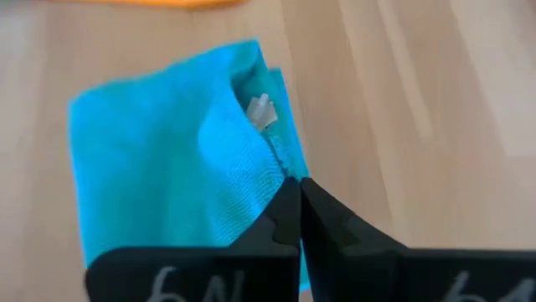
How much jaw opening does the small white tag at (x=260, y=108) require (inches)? 0.7
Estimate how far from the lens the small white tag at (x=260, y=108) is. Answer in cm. 14.8
